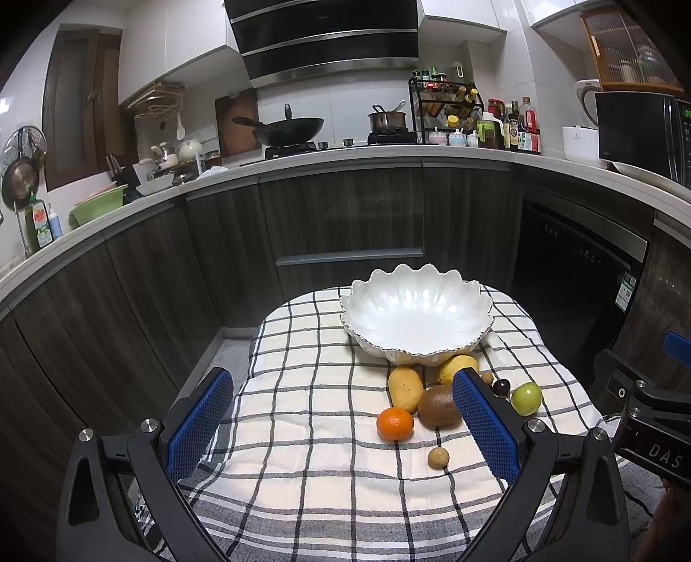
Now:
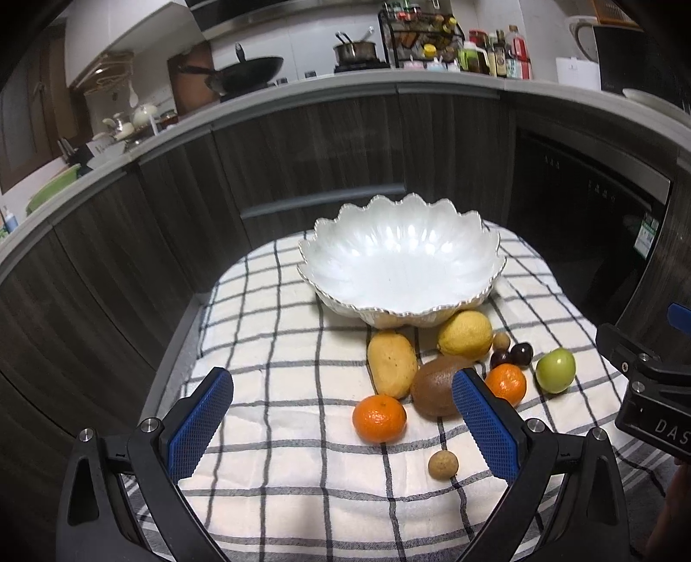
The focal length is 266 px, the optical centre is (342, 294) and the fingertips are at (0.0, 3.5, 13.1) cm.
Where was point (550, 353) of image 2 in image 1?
[522, 386]
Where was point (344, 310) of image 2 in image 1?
[374, 350]
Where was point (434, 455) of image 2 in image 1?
[432, 449]
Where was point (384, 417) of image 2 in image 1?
[400, 420]
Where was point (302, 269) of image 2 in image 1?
[343, 318]
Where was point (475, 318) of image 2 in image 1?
[467, 360]
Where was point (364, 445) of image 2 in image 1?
[382, 443]
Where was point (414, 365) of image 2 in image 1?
[421, 391]
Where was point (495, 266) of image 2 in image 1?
[486, 324]
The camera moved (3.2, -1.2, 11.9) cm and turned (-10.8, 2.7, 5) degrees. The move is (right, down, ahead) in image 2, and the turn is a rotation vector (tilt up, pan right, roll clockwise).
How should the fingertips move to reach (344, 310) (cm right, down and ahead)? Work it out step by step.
Match in image 1: (374, 350)
Lens distortion: too large to triangulate
Estimated depth ≈ 29.5 cm
Right of the camera = (x − centre x) × depth ÷ focal length = (344 − 342) × 29.5 ÷ 266 = 0.2 cm
Down from the camera = (y − centre y) × depth ÷ focal length = (310 − 294) × 29.5 ÷ 266 = 1.8 cm
Offset = (right, down, depth) − fingertips = (0.2, 1.8, 29.5) − (0.0, 3.5, 13.1) = (0.2, -1.7, 16.4) cm
Is that point where the fingertips would close? no
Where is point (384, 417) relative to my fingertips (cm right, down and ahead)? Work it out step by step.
Match in image 1: (400, 420)
Lens distortion: too large to triangulate
Estimated depth ≈ 20.4 cm
Right of the camera ≈ 3.6 cm
Down from the camera ≈ 10.3 cm
Offset = (right, down, depth) − fingertips = (3.6, 10.3, 20.4) − (0.0, 3.5, 13.1) = (3.6, 6.8, 7.3) cm
Is that point where the fingertips would close? no
